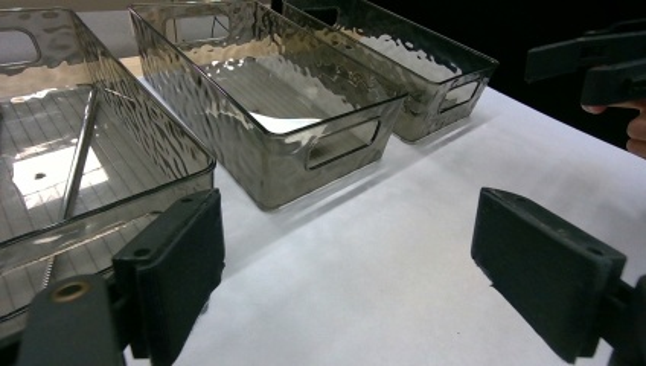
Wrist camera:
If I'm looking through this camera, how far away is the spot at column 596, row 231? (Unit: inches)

12.7

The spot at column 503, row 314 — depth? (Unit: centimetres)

23.4

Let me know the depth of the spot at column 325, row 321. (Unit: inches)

8.2

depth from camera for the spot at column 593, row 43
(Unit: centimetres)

25.2

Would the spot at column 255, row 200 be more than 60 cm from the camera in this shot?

nope

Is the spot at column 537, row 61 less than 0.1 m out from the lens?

nope

